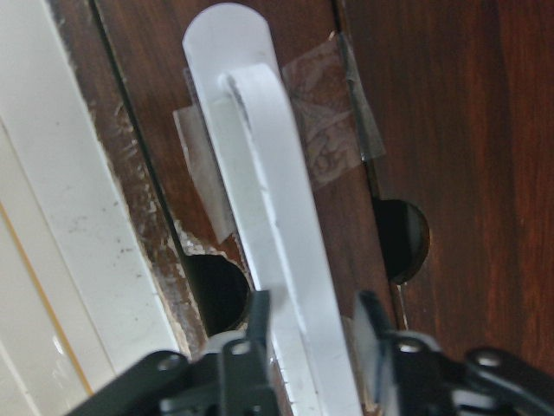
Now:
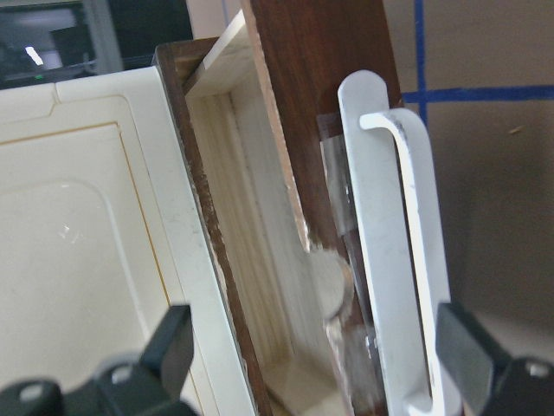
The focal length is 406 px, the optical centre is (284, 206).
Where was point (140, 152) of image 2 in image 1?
out of view
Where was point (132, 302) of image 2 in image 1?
[14, 383]
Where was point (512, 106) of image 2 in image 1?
out of view
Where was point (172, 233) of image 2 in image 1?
[78, 256]
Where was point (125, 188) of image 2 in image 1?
out of view
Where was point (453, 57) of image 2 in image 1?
out of view
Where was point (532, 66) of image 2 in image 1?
out of view
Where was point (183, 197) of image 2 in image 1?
[92, 182]
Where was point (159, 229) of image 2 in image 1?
[49, 249]
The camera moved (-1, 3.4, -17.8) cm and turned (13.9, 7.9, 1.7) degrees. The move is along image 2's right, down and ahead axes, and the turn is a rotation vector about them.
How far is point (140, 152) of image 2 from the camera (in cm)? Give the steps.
Same point in image 1: out of view, so can't triangulate
Depth ≈ 29.8 cm
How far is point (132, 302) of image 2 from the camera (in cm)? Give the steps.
Same point in image 1: (14, 383)
Lens distortion: small
Without the rotation = (14, 383) rotated by (-13.9, -7.9, -1.7) degrees = (-125, 563)
Parallax in y = 563 - 302 = 261 px
Pixels from centre = 563 - 206 = 357 px
Depth = (focal length · move down - pixels from centre · move ahead) / parallax = (406 · 3.4 - 357 · (-17.8)) / 261 = (1380.4 - (-6354.6)) / 261 = 7735 / 261 = 29.6 cm
